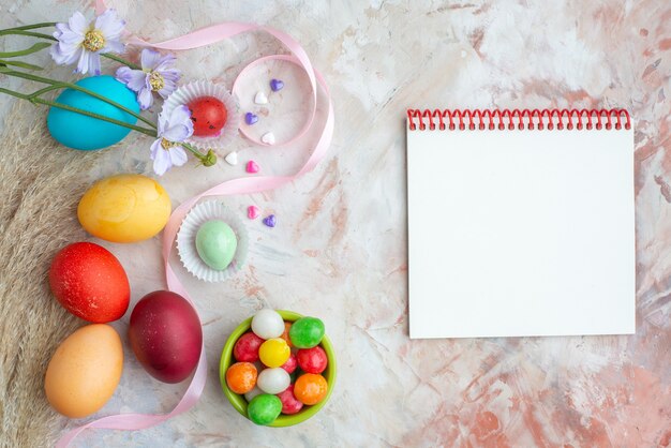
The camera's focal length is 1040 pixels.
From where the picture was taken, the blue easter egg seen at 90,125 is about 63.4 cm away.
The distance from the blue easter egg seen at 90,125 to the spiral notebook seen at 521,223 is 28.2 cm.
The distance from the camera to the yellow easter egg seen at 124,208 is 63.4 cm.
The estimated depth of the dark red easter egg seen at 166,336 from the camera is 62.4 cm.
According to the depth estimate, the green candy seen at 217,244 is 64.6 cm from the camera.
